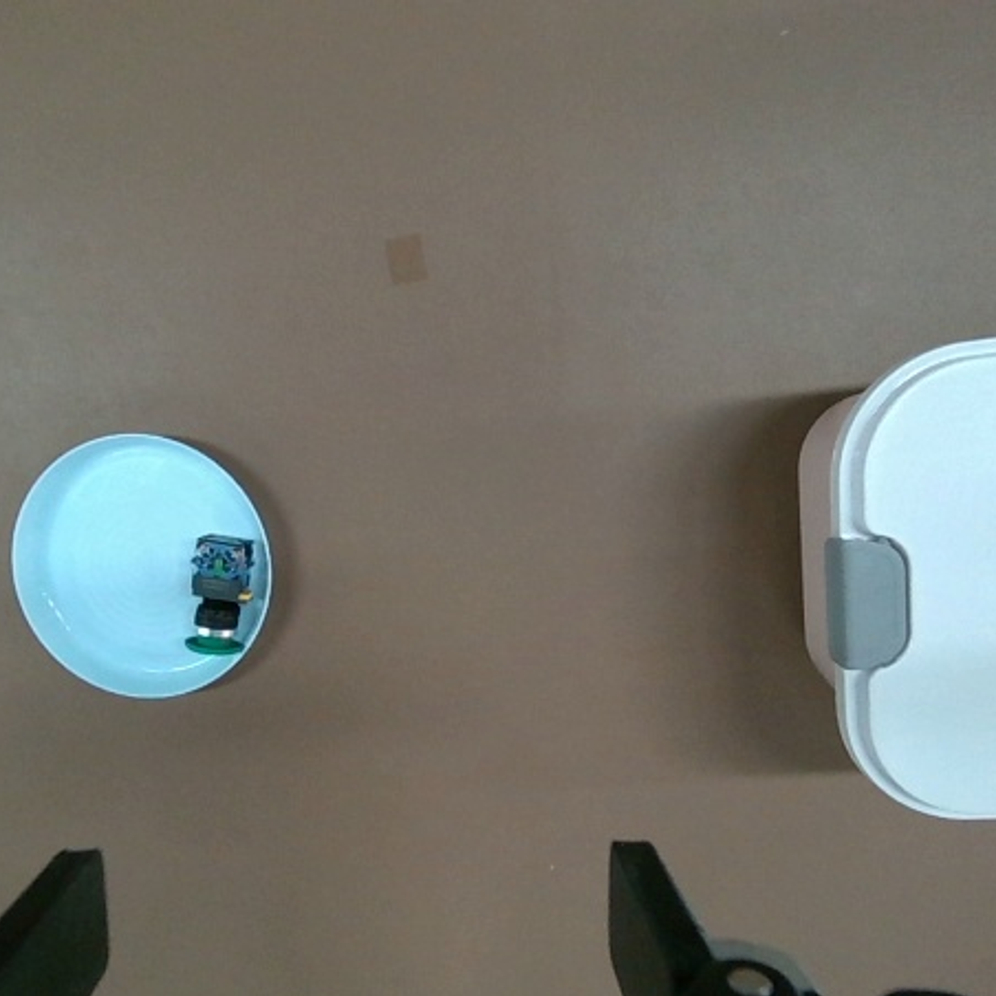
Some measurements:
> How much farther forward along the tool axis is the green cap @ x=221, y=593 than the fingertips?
40.8 cm or so.
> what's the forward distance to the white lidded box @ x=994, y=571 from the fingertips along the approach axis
Roughly 24.5 cm ahead of the tips.
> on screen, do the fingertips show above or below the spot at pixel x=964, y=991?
In the photo, the fingertips are above the spot at pixel x=964, y=991.
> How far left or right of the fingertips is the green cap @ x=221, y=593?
It comes to 12.1 cm to the left.
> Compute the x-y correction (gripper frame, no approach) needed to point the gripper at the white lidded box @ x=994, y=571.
Go 28.7 cm to the right and 2.5 cm up.
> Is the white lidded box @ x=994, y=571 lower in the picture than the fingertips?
No.
